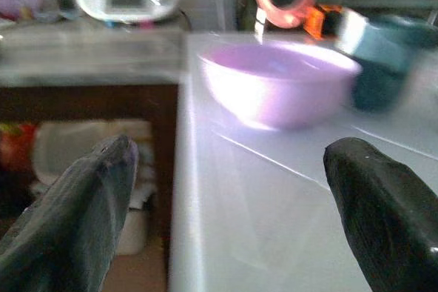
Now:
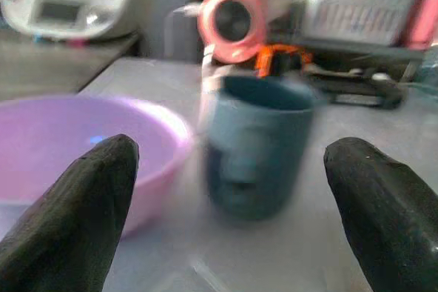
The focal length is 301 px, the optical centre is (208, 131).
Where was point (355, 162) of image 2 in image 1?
on the gripper
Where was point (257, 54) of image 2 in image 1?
[308, 16]
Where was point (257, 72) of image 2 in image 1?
[309, 32]
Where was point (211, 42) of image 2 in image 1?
[265, 11]
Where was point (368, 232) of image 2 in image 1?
on the gripper
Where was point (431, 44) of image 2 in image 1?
out of view
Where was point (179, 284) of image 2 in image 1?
hidden
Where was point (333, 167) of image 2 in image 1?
on the gripper
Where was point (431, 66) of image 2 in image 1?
out of view
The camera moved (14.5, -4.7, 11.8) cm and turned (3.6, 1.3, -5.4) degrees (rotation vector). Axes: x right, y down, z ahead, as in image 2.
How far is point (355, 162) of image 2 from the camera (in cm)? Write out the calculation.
In image 1: it moves with the camera, so can't triangulate
Depth by eye ≈ 8.1 cm
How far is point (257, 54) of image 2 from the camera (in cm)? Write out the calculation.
In image 1: (308, 16)
Lens distortion: small
Corrected for the turn = (308, 16) rotated by (-3.6, -1.3, 5.4) degrees = (308, 47)
Parallax in x = 308 - 257 = 51 px
Pixels from centre = 308 - 208 = 100 px
Depth = (focal length × move right - pixels from centre × move ahead) / parallax = (301 × 14.5 - 100 × 11.8) / 51 = (4364.5 - 1180) / 51 = 3184.5 / 51 = 62.4 cm
